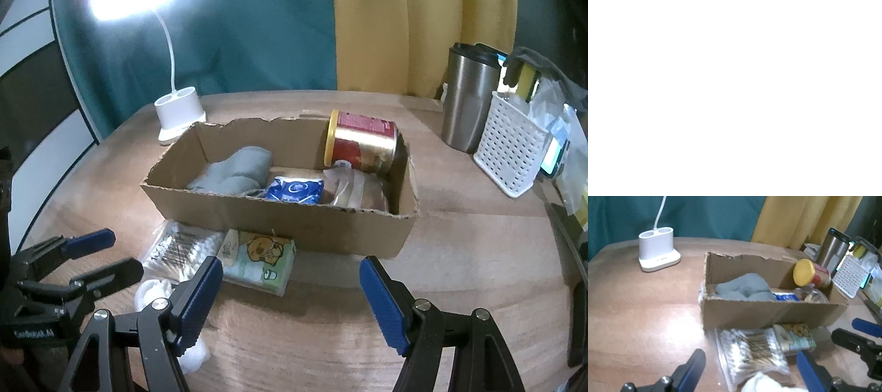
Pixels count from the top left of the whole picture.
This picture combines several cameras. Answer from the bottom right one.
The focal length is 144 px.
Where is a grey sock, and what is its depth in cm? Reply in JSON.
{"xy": [746, 287], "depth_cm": 23.8}
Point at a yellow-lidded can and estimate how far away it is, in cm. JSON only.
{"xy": [809, 273], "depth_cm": 24.3}
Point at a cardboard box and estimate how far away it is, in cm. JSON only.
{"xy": [770, 313], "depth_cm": 18.5}
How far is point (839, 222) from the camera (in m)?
0.464
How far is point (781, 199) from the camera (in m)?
0.366
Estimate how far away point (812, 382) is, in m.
0.081
